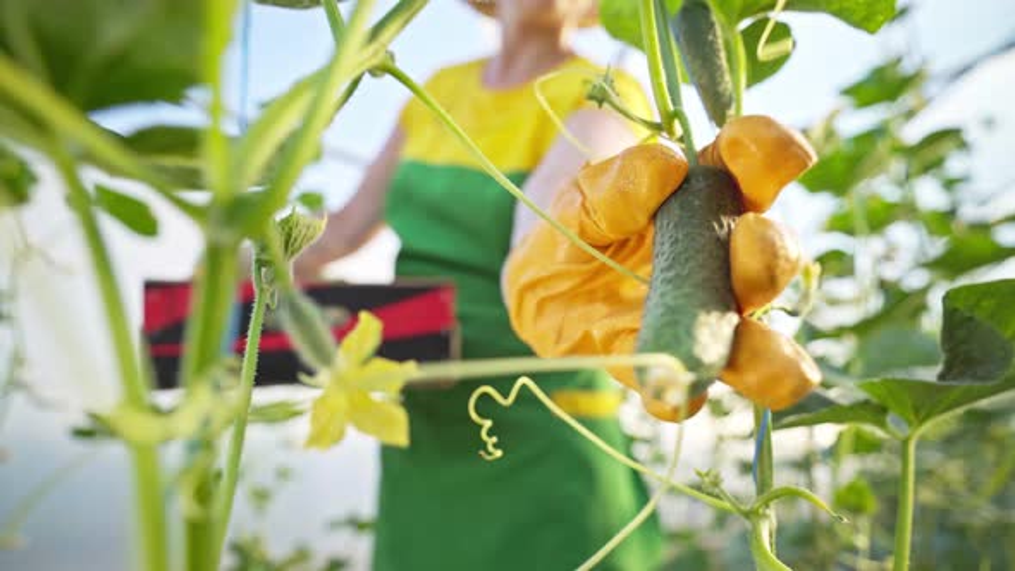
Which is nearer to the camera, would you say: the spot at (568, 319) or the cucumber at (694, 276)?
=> The cucumber at (694, 276)
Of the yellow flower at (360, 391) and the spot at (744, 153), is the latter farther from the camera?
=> Yes
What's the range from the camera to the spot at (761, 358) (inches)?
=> 21.1 inches
